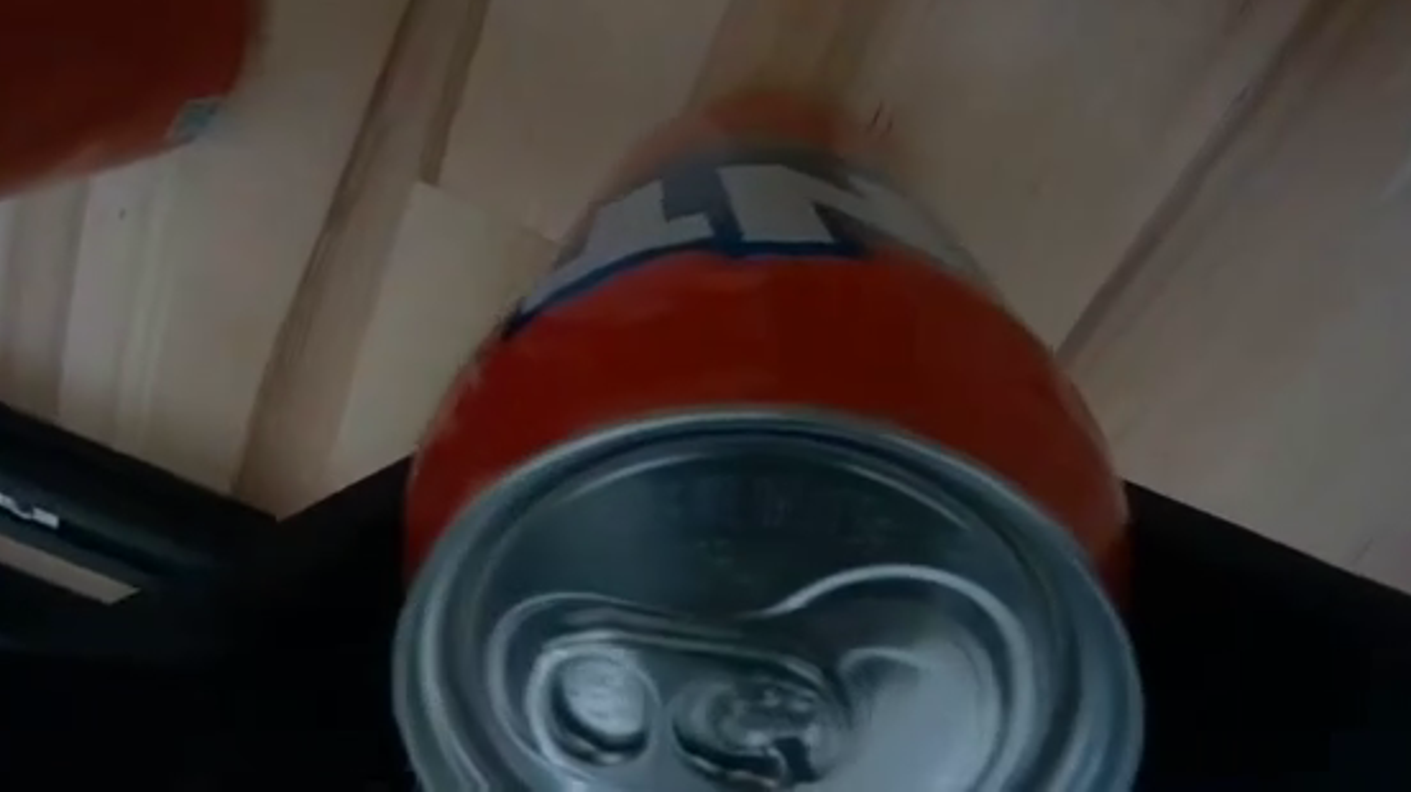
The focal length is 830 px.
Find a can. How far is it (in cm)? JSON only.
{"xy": [763, 509], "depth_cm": 6.7}
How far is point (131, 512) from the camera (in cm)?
20.6
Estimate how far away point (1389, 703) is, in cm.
5.6
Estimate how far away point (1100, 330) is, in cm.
17.4
